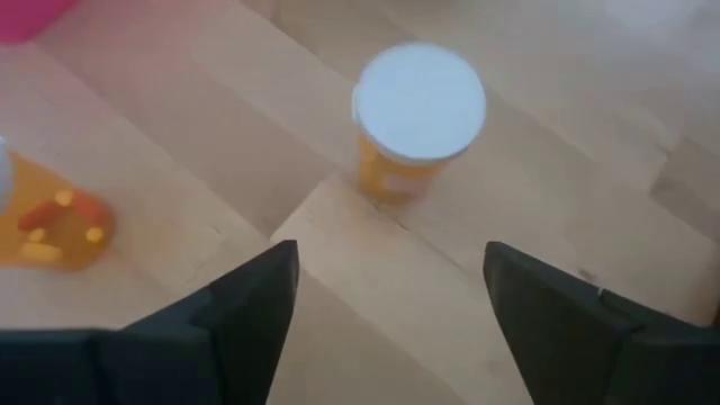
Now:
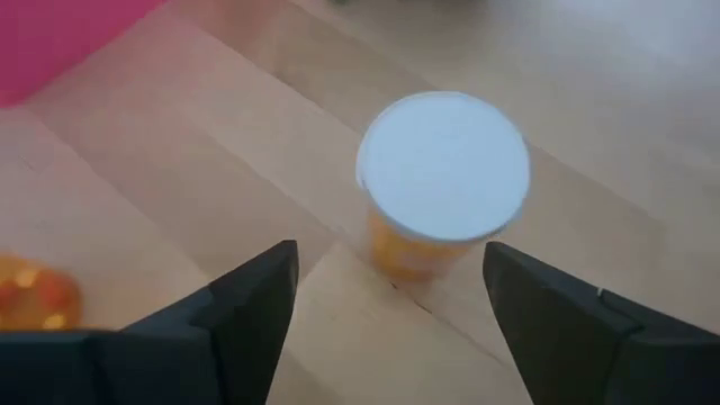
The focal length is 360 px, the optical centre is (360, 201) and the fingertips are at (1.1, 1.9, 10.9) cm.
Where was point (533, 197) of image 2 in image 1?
[490, 128]
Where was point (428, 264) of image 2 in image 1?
[408, 186]
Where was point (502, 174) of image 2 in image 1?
[465, 109]
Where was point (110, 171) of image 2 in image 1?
[125, 107]
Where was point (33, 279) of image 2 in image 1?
[70, 199]
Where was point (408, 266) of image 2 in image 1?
[391, 188]
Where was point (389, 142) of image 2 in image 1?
[381, 85]
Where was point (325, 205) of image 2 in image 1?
[321, 140]
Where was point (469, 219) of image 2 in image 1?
[441, 143]
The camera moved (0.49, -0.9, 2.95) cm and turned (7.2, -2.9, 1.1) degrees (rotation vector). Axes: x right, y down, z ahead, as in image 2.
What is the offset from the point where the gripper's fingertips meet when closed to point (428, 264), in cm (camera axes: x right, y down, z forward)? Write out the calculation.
In image 1: (408, 186)
Lens distortion: small
With the camera's turn undone = (408, 186) rotated by (-7.2, 2.9, -1.1) degrees = (427, 230)
Parallax in y = 230 - 264 = -34 px
Pixels from centre = 230 - 201 = 29 px
Depth = (focal length * move down - pixels from centre * move ahead) / parallax = (360 * (-0.9) - 29 * 2.95) / (-34) = (-324 - 85.55) / (-34) = -409.55 / (-34) = 12.0 cm
Right of the camera = (x - centre x) * depth / focal length = (428 - 360) * 12.0 / 360 = 2.3 cm
Down from the camera = (y - centre y) * depth / focal length = (264 - 201) * 12.0 / 360 = 2.1 cm
From the fingertips = (right, down, depth) - fingertips = (2.3, 2.1, 12.0) - (1.1, 1.9, 10.9) = (1.2, 0.2, 1.1) cm
Would the fingertips close on that exact spot? maybe
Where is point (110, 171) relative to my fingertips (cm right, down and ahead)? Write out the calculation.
In image 1: (125, 107)
Lens distortion: small
With the camera's turn undone = (125, 107) rotated by (-7.2, 2.9, -1.1) degrees = (154, 160)
Parallax in x = 154 - 110 = 44 px
Pixels from centre = 154 - 360 = -206 px
Depth = (focal length * move right - pixels from centre * move ahead) / parallax = (360 * 0.49 - (-206) * 2.95) / 44 = (176.4 - (-607.7)) / 44 = 784.1 / 44 = 17.8 cm
Right of the camera = (x - centre x) * depth / focal length = (110 - 360) * 17.8 / 360 = -12.4 cm
Down from the camera = (y - centre y) * depth / focal length = (171 - 201) * 17.8 / 360 = -1.5 cm
From the fingertips = (right, down, depth) - fingertips = (-12.4, -1.5, 17.8) - (1.1, 1.9, 10.9) = (-13.5, -3.4, 6.9) cm
Would the fingertips close on that exact spot? no
